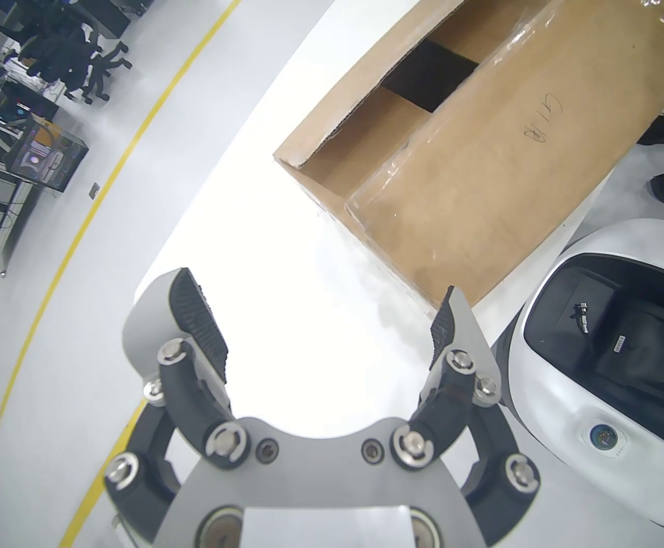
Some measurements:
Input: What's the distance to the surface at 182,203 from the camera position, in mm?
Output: 1495
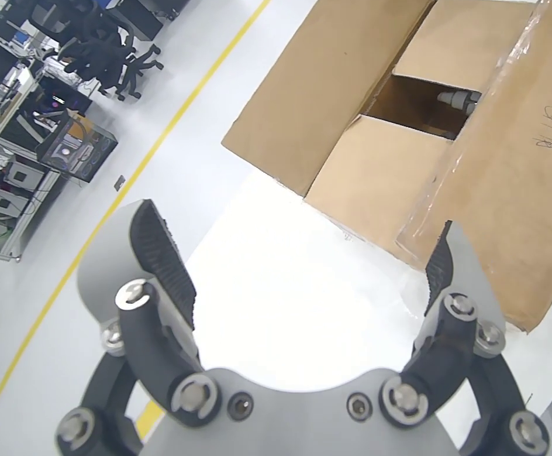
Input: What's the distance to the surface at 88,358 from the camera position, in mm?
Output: 1864
